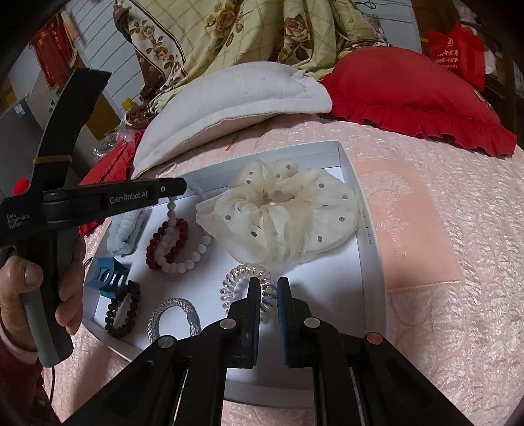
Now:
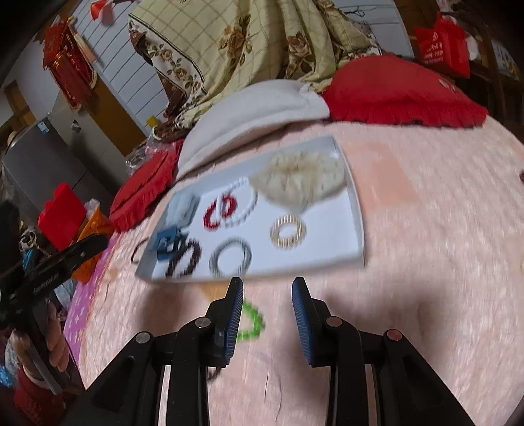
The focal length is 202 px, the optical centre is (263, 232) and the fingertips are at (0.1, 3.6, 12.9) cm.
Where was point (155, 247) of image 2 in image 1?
[95, 277]
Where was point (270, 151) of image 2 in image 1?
[243, 156]
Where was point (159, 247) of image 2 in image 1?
[99, 279]
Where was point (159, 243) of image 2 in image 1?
[99, 274]
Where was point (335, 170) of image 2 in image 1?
[342, 207]
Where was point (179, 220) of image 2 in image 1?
[121, 246]
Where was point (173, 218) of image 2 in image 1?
[114, 243]
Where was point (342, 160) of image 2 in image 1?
[353, 181]
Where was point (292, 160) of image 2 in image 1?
[273, 178]
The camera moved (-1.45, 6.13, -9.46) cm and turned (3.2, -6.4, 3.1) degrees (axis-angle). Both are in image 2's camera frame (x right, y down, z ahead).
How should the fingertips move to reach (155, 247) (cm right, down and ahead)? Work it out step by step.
In image 1: (95, 277)
Lens distortion: too large to triangulate
Depth ≈ 31.7 cm
Right of the camera ≈ -19.0 cm
Down from the camera ≈ 2.5 cm
Offset = (right, down, depth) - fingertips = (-19.0, 2.5, 31.7) - (0.1, 3.6, 12.9) = (-19.1, -1.1, 18.8) cm
Would closing now pinch that exact spot? no
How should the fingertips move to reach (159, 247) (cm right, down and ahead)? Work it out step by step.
In image 1: (99, 279)
Lens distortion: too large to triangulate
Depth ≈ 30.9 cm
Right of the camera ≈ -17.7 cm
Down from the camera ≈ 2.5 cm
Offset = (right, down, depth) - fingertips = (-17.7, 2.5, 30.9) - (0.1, 3.6, 12.9) = (-17.8, -1.1, 18.0) cm
Would closing now pinch that exact spot? no
